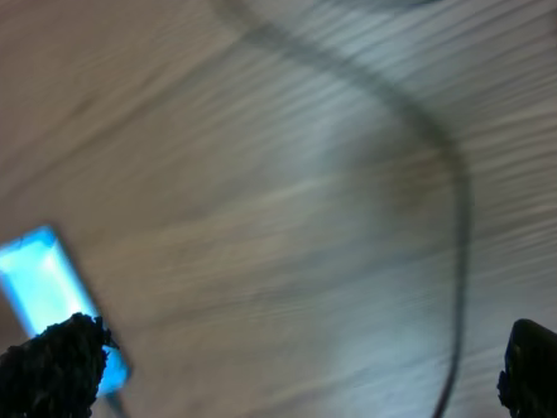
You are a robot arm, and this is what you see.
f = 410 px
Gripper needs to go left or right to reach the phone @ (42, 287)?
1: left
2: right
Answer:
1
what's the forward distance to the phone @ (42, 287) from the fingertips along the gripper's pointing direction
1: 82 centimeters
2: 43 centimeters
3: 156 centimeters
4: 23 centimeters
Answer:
4
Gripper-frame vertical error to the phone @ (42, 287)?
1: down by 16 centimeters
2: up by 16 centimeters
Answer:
1
